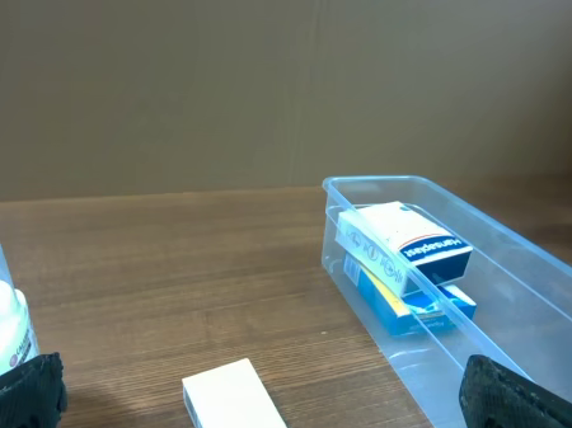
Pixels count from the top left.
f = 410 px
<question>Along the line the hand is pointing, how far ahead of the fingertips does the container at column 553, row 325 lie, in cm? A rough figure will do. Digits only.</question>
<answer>19</answer>
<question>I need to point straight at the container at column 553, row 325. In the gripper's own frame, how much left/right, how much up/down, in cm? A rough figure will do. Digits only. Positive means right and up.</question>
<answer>23, -14</answer>
